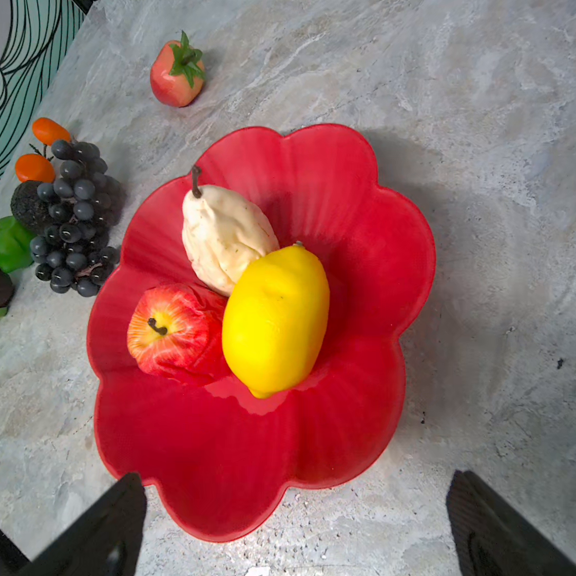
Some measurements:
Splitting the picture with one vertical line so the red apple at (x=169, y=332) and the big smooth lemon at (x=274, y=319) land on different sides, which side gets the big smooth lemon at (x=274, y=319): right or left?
right

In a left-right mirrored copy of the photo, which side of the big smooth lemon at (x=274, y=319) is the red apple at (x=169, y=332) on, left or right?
right

